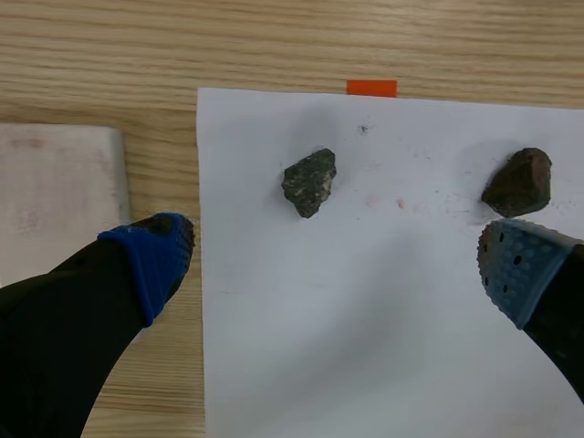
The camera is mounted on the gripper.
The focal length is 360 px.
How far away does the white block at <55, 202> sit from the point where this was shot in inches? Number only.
5.8
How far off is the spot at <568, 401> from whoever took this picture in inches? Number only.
7.7
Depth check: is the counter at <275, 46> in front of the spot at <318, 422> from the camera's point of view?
Yes.
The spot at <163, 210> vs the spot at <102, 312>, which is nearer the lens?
spot at <102, 312>
